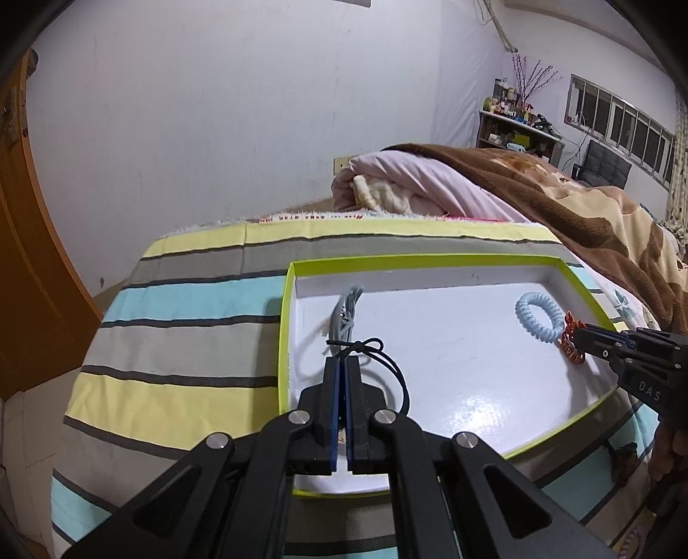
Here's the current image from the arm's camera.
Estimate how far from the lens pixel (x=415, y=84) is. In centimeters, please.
113.8 cm.
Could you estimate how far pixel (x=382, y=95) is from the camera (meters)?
1.096 m.
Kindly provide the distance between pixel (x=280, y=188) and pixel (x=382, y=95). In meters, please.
0.758 m.
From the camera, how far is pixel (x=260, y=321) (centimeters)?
18.8 cm.
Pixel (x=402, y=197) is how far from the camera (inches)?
20.1 in.
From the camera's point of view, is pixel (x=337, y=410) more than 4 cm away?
Yes.
